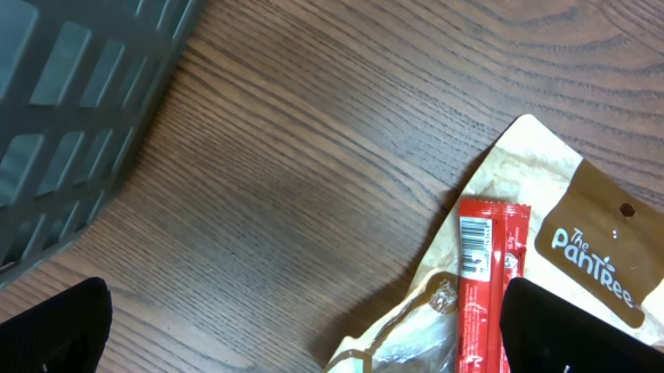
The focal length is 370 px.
1. To place a caption next to the red packet located at 482,293 outside the gap between the red packet located at 482,293 and the gripper, should it sit to the right or left of the red packet located at 482,293?
right
2. If you counted objects on each side of the photo's vertical midline, which side's count, right or left, would include the red packet located at 482,293?
right
3. If this photo were printed as a transparency, would the bag located at 573,225 appear on the left or right when viewed face-down?
left
